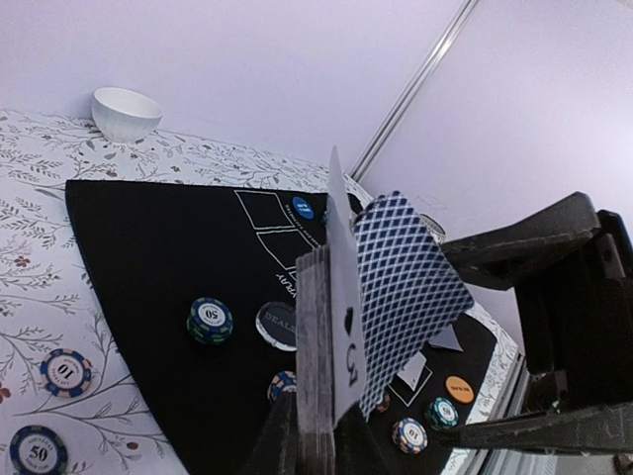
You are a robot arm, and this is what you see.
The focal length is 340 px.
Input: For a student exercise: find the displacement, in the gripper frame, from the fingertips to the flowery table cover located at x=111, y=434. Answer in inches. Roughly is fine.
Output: Travel 5 inches left, 4 inches down and 1 inch forward.
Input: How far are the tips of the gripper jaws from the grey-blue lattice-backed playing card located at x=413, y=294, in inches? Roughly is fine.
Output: The grey-blue lattice-backed playing card located at x=413, y=294 is 2 inches away.
